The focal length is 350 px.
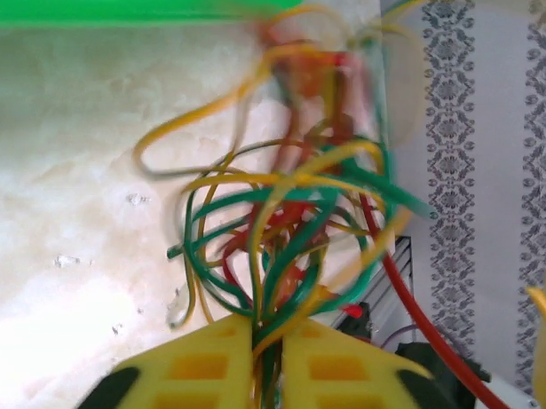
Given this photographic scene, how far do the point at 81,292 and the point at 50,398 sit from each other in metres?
0.055

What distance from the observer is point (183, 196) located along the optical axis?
238 mm

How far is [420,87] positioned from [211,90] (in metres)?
0.439

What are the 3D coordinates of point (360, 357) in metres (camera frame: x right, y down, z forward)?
(0.018, 0.031, 0.071)

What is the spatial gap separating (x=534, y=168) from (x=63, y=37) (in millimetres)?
596

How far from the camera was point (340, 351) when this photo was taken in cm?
7.2

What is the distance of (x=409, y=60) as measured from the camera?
1.868 ft

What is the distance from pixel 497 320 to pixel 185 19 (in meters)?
0.665

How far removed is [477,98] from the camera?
53.1cm

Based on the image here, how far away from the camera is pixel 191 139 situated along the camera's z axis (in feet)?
0.796

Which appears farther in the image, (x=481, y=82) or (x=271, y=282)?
(x=481, y=82)

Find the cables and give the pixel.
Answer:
[288, 212]

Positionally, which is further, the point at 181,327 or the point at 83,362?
the point at 181,327

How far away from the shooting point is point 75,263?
0.184m

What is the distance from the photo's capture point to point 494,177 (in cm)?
54.7

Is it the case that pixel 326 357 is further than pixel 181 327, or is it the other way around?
pixel 181 327

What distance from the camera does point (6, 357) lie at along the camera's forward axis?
161 mm

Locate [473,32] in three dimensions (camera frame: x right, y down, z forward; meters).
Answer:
(0.292, -0.251, 0.511)
